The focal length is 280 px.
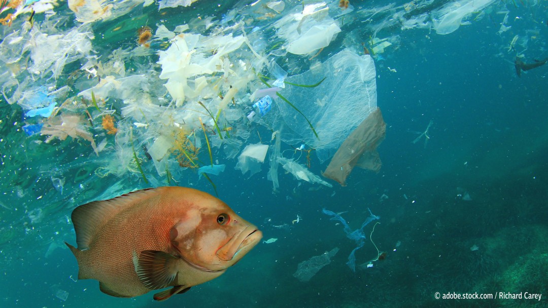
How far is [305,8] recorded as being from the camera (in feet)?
32.3

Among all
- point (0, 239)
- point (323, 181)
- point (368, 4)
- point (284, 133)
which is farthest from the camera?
point (0, 239)

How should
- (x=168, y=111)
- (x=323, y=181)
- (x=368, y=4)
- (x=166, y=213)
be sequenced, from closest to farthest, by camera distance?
(x=166, y=213) → (x=168, y=111) → (x=323, y=181) → (x=368, y=4)

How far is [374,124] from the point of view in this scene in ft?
29.0

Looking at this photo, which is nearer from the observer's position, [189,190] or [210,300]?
[189,190]

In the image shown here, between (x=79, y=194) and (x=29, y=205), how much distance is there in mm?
2445

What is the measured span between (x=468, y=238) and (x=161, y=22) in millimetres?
13528

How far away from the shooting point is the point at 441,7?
16.7m

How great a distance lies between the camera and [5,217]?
16641mm

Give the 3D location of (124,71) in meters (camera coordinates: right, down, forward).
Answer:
(-4.46, -2.47, 8.24)

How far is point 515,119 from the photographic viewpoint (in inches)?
1378

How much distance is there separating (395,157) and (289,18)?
1291 inches

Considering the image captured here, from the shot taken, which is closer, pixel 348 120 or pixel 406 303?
pixel 348 120

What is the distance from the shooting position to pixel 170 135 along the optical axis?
632 cm

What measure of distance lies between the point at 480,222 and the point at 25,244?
37036 mm

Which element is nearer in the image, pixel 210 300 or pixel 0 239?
pixel 210 300

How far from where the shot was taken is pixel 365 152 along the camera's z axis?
9.50 m

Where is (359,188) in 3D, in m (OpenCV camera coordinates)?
(8.46, 3.44, 27.41)

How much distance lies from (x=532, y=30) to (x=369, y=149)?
91.2 meters

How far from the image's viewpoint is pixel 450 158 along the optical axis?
84.7 feet

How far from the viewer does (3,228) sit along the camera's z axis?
61.4ft

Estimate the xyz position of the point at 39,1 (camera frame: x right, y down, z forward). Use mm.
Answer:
(-4535, -2956, 5352)

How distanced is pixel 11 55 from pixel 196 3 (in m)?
4.39
